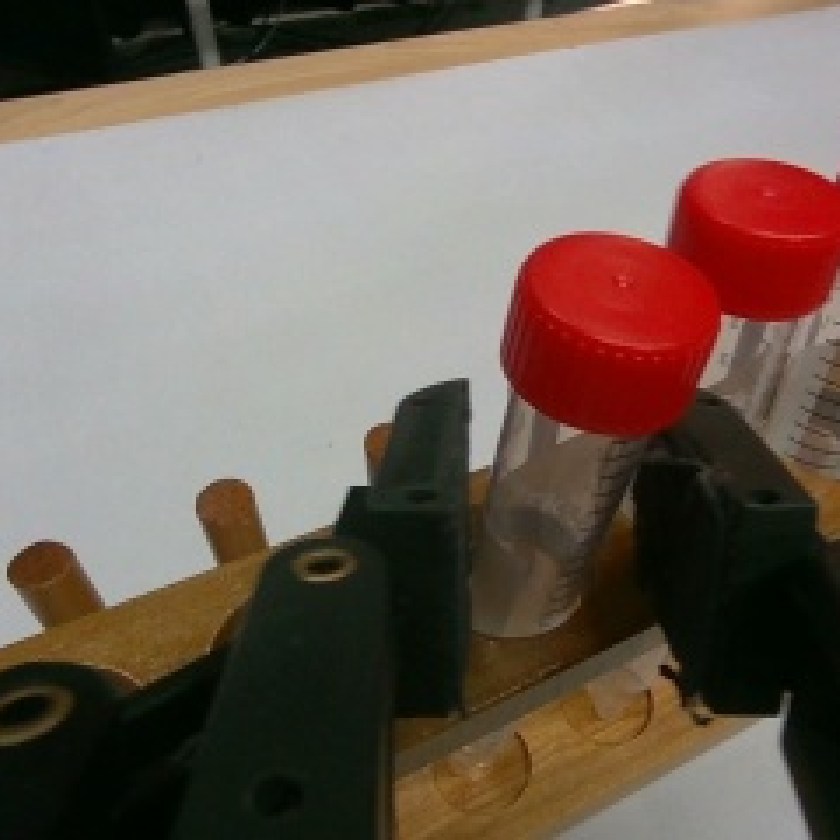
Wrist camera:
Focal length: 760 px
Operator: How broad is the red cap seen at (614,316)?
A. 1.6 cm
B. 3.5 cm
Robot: A.
